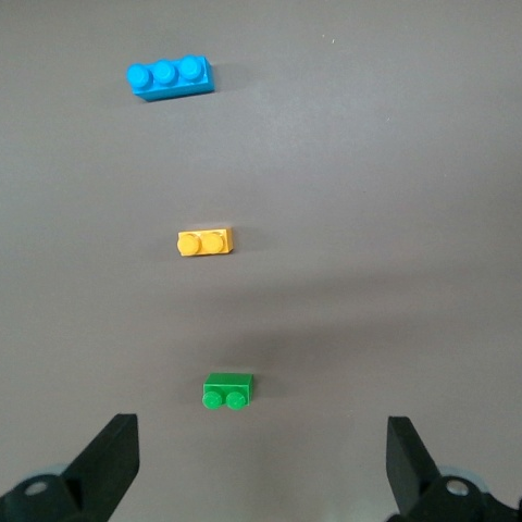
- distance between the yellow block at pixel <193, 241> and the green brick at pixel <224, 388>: 0.21 m
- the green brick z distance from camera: 0.58 m
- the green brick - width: 0.07 m
